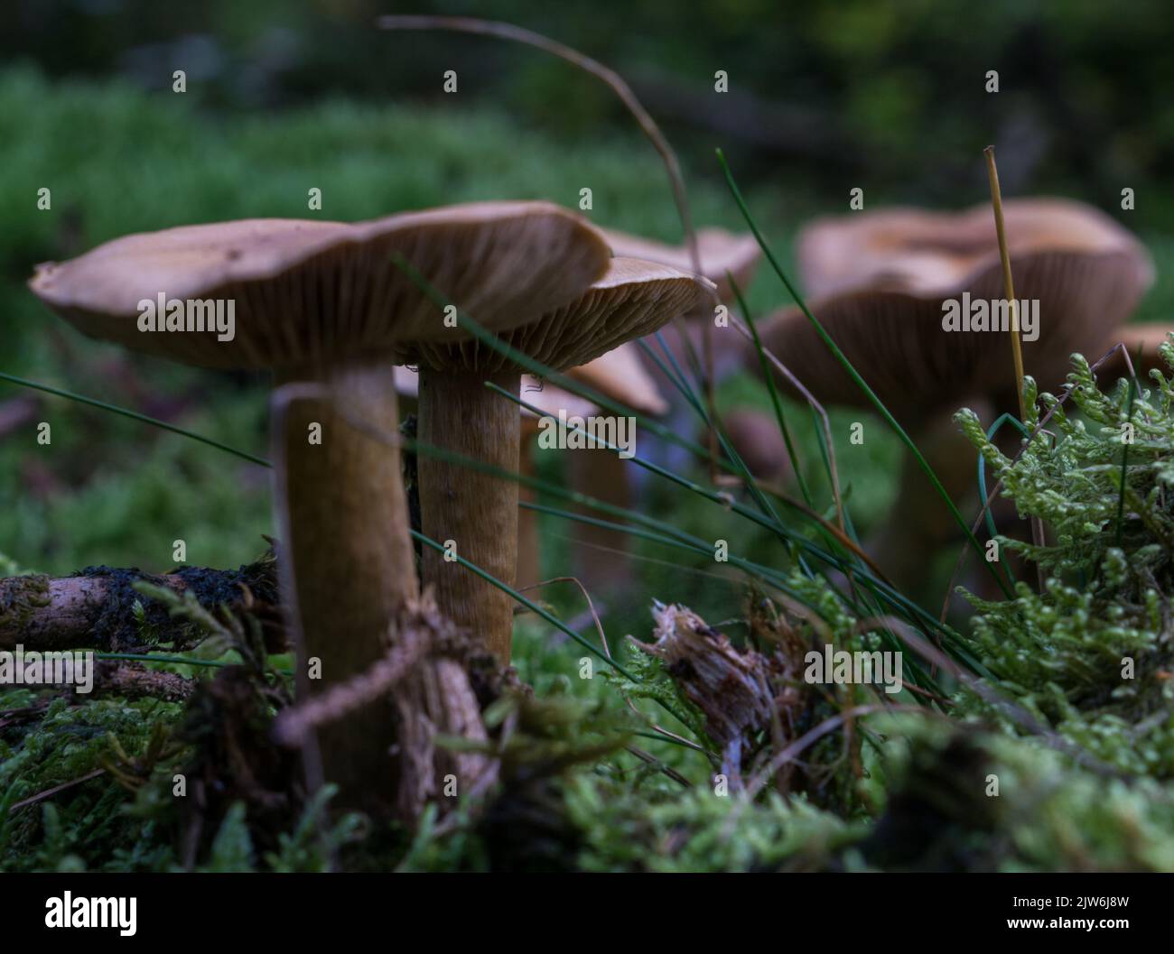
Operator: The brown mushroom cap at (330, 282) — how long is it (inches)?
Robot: close to 2.6 inches
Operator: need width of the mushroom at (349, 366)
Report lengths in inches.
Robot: Something like 2.8 inches.
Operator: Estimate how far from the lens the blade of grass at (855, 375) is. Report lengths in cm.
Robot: The blade of grass at (855, 375) sits about 21.1 centimetres away.
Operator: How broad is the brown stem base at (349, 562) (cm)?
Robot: Maybe 1.6 centimetres.
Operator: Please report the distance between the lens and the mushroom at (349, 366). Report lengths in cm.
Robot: About 19.6 centimetres.
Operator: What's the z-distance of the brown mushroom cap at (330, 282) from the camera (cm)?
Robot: Somewhere near 18.0 centimetres.
